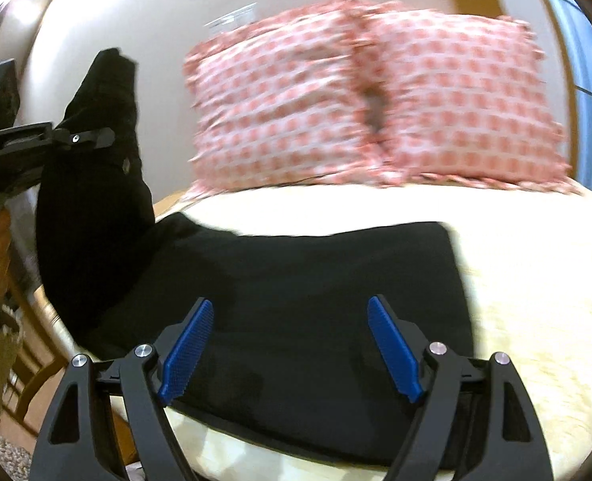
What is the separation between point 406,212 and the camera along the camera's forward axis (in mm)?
309

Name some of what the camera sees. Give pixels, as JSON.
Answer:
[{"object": "raised cloth", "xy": [92, 199]}, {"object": "cream bed", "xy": [530, 315]}]

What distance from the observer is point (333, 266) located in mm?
209

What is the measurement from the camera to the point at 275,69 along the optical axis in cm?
42.8

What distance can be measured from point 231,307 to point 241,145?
40.3cm

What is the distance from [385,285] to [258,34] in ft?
2.022

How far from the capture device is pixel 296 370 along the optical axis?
0.138 m

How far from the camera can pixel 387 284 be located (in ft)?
0.576

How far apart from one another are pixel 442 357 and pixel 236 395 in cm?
12.1

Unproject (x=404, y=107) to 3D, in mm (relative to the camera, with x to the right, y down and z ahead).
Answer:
(203, -246, 378)

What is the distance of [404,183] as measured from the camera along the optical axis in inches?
15.58

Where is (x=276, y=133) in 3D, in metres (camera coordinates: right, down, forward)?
(-0.039, -0.216, 0.465)

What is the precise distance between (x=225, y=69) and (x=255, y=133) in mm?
198

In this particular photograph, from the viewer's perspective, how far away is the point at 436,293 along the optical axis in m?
0.155

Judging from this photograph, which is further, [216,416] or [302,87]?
[302,87]

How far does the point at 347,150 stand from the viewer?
43.9 cm

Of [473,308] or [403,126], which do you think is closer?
[473,308]

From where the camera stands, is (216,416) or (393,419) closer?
(393,419)
